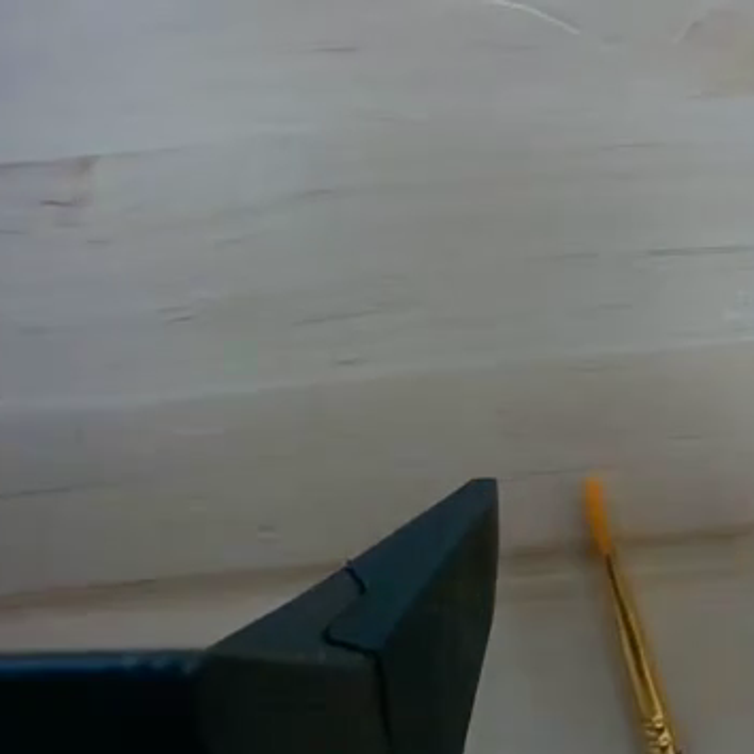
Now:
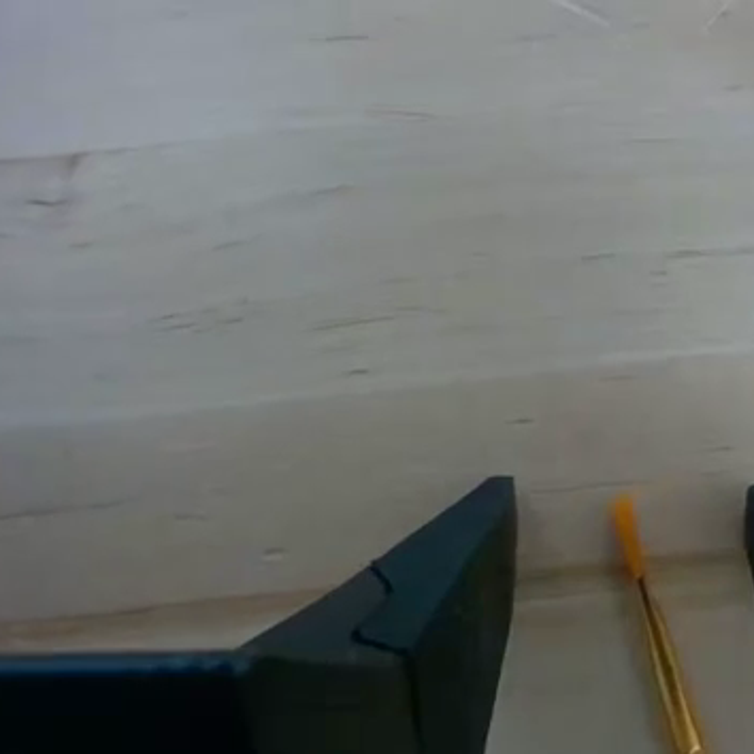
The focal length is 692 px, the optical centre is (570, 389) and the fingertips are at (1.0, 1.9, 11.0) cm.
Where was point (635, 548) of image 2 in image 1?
[604, 530]
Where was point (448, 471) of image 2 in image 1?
[432, 458]
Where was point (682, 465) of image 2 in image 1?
[652, 452]
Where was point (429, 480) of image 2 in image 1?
[414, 466]
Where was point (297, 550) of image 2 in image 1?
[290, 530]
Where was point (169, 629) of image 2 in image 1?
[181, 597]
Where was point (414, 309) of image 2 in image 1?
[401, 305]
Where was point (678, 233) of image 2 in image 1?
[653, 232]
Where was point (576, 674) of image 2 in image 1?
[548, 647]
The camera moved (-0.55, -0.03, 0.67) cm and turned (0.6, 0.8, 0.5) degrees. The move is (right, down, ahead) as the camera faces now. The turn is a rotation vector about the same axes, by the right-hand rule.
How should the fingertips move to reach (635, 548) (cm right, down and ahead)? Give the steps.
Match in image 1: (604, 530)
Lens distortion: small
With the camera's turn undone = (604, 530) rotated by (-0.6, -0.8, -0.5) degrees = (596, 537)
Parallax in x = 596 - 635 = -39 px
Pixels from centre = 596 - 570 = 26 px
Depth = (focal length * move right - pixels from centre * move ahead) / parallax = (692 * (-0.55) - 26 * 0.67) / (-39) = (-380.6 - 17.42) / (-39) = -398.02 / (-39) = 10.2 cm
Right of the camera = (x - centre x) * depth / focal length = (635 - 570) * 10.2 / 692 = 1.0 cm
Down from the camera = (y - centre y) * depth / focal length = (548 - 389) * 10.2 / 692 = 2.3 cm
Offset = (right, down, depth) - fingertips = (1.0, 2.3, 10.2) - (1.0, 1.9, 11.0) = (0.0, 0.4, -0.8) cm
Would the fingertips close on that exact spot? yes
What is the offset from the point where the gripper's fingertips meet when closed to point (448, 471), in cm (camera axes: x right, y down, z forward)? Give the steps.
Match in image 1: (432, 458)
Lens distortion: small
With the camera's turn undone = (432, 458) rotated by (-0.6, -0.8, -0.5) degrees = (422, 467)
Parallax in x = 422 - 448 = -26 px
Pixels from centre = 422 - 570 = -148 px
Depth = (focal length * move right - pixels from centre * move ahead) / parallax = (692 * (-0.55) - (-148) * 0.67) / (-26) = (-380.6 - (-99.16)) / (-26) = -281.44 / (-26) = 10.8 cm
Right of the camera = (x - centre x) * depth / focal length = (448 - 570) * 10.8 / 692 = -1.9 cm
Down from the camera = (y - centre y) * depth / focal length = (471 - 389) * 10.8 / 692 = 1.3 cm
Offset = (right, down, depth) - fingertips = (-1.9, 1.3, 10.8) - (1.0, 1.9, 11.0) = (-2.9, -0.6, -0.2) cm
Would the fingertips close on that exact spot? maybe
